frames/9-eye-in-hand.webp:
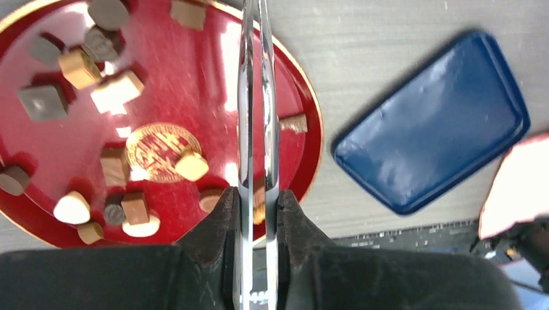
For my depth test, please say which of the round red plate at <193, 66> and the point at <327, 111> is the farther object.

The point at <327, 111>

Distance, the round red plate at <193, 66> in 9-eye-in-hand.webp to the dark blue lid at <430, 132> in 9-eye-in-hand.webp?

Approx. 266mm

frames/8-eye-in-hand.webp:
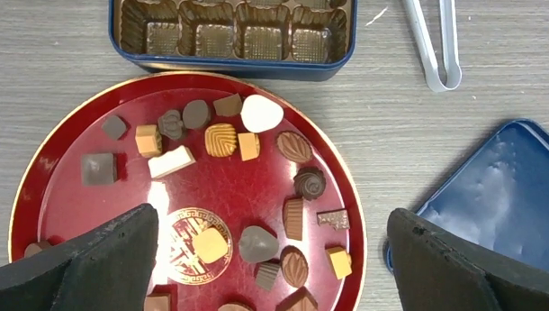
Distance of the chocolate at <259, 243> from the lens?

Approx. 327mm

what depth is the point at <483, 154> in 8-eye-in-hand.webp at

Approx. 348mm

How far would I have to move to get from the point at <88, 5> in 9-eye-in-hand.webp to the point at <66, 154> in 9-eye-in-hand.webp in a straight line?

Approx. 144mm

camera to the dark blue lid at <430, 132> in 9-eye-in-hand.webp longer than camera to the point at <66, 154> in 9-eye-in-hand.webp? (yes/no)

Yes

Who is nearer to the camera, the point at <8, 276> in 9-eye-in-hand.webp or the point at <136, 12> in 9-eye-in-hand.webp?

The point at <8, 276> in 9-eye-in-hand.webp

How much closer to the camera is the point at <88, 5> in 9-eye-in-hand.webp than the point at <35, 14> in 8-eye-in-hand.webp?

149mm

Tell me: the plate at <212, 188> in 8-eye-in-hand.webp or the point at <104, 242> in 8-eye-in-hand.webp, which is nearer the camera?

The point at <104, 242> in 8-eye-in-hand.webp

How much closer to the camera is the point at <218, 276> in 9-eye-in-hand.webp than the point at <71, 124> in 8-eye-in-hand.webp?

272mm

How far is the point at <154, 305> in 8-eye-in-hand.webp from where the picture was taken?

Approx. 332mm

